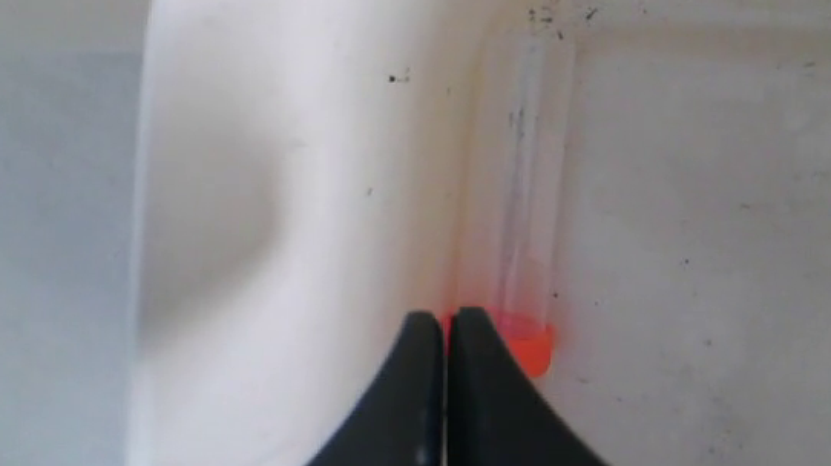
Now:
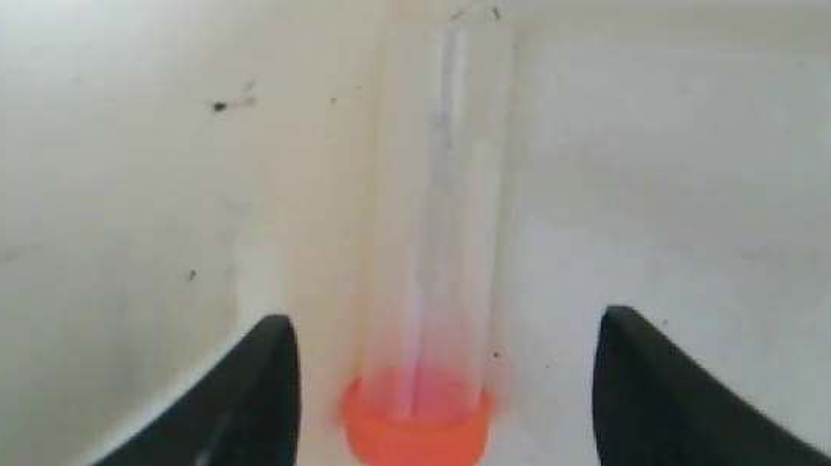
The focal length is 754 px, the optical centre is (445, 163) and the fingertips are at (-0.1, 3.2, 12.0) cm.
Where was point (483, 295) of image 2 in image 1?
[548, 248]
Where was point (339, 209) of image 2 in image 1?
[447, 174]
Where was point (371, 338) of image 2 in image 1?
[465, 279]
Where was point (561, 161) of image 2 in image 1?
[607, 144]
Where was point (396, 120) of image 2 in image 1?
[486, 114]
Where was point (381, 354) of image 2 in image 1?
[474, 290]
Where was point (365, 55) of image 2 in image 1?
[469, 63]
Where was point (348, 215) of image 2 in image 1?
[452, 180]
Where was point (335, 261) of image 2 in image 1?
[443, 213]
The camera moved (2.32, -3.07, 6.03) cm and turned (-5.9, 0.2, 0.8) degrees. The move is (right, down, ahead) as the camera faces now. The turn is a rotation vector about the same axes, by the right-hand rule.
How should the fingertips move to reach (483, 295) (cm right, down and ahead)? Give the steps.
In image 1: (548, 248)
Lens distortion: small
Corrected for the turn = (548, 248) rotated by (5.9, -0.2, -0.8) degrees = (545, 169)
Disparity in y = 169 - 295 = -126 px
Pixels from centre = 169 - 163 = 6 px
Depth = (focal length · move down - pixels from centre · move ahead) / disparity = (754 · (-3.07) - 6 · 6.03) / (-126) = (-2314.78 - 36.18) / (-126) = -2350.96 / (-126) = 18.7 cm
Right of the camera = (x - centre x) · depth / focal length = (483 - 445) · 18.7 / 754 = 0.9 cm
Down from the camera = (y - centre y) · depth / focal length = (295 - 163) · 18.7 / 754 = 3.3 cm
From the fingertips = (right, down, depth) - fingertips = (0.9, 3.3, 18.7) - (-0.1, 3.2, 12.0) = (1.0, 0.1, 6.7) cm
Between the fingers? no
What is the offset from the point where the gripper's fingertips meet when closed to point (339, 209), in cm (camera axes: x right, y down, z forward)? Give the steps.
In image 1: (447, 174)
Lens distortion: small
Corrected for the turn = (447, 174) rotated by (5.9, -0.2, -0.8) degrees = (444, 96)
Disparity in y = 96 - 209 = -113 px
Pixels from centre = 96 - 163 = -67 px
Depth = (focal length · move down - pixels from centre · move ahead) / disparity = (754 · (-3.07) - (-67) · 6.03) / (-113) = (-2314.78 - (-404.01)) / (-113) = -1910.77 / (-113) = 16.9 cm
Right of the camera = (x - centre x) · depth / focal length = (339 - 445) · 16.9 / 754 = -2.4 cm
Down from the camera = (y - centre y) · depth / focal length = (209 - 163) · 16.9 / 754 = 1.0 cm
From the fingertips = (right, down, depth) - fingertips = (-2.4, 1.0, 16.9) - (-0.1, 3.2, 12.0) = (-2.3, -2.2, 4.9) cm
Between the fingers? no
